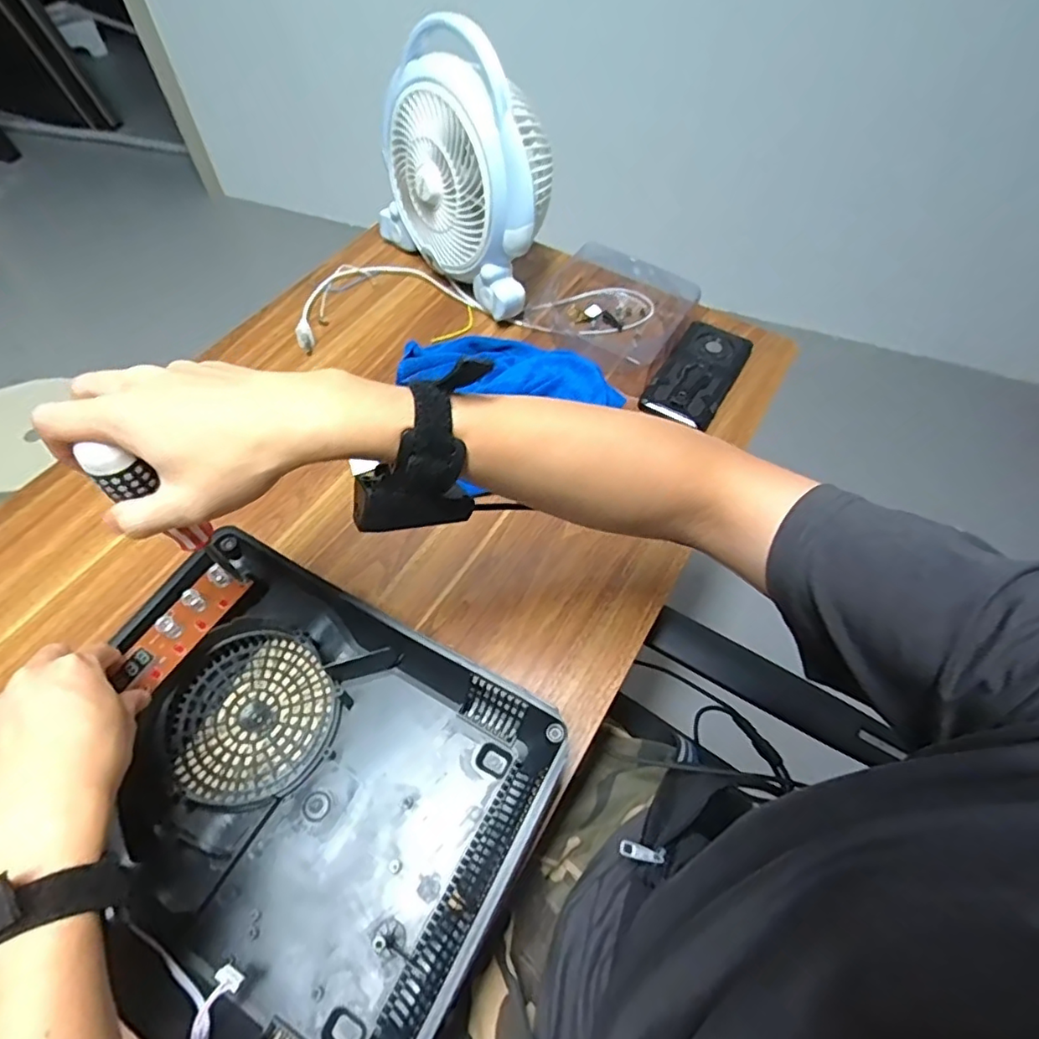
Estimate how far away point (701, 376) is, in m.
0.667
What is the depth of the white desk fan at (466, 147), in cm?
67.9
